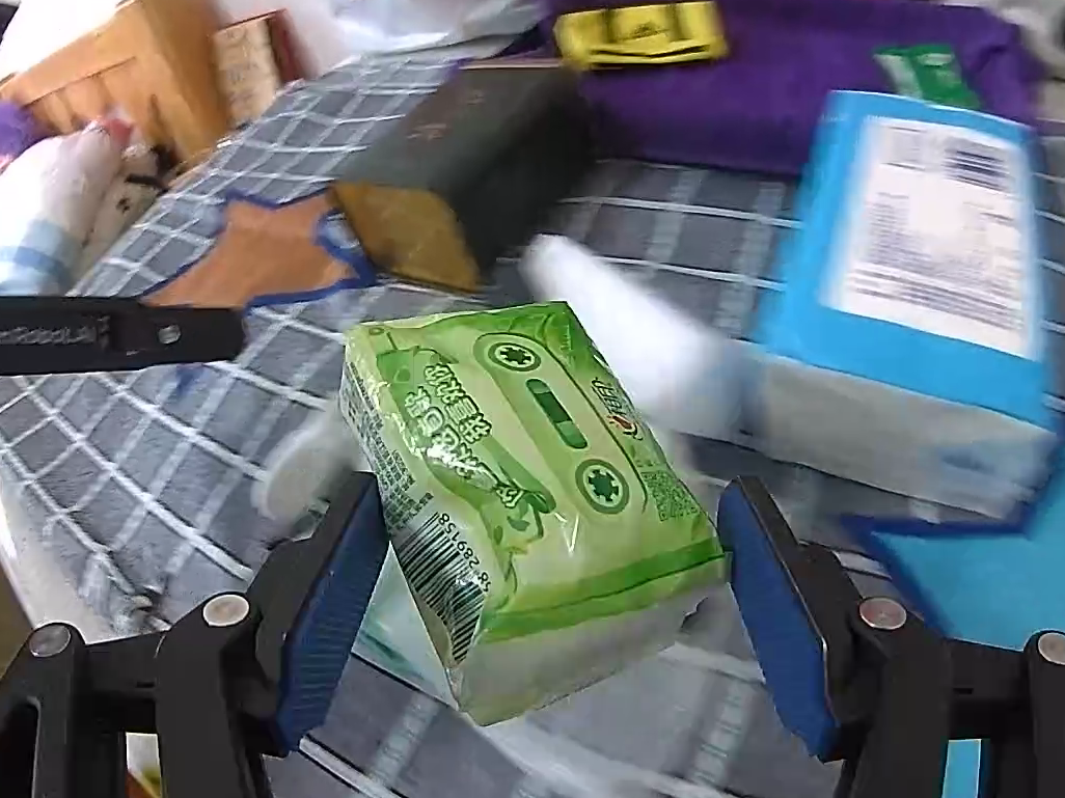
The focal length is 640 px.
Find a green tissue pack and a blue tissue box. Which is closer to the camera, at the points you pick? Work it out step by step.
Green tissue pack: pixel (533, 508), depth: about 9.6 cm
Blue tissue box: pixel (906, 280), depth: about 17.0 cm
Compare the depths: 9.6 < 17.0
Closer: green tissue pack
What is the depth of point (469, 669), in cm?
8.8
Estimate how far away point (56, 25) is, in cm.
104.4
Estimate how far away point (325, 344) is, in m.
0.291
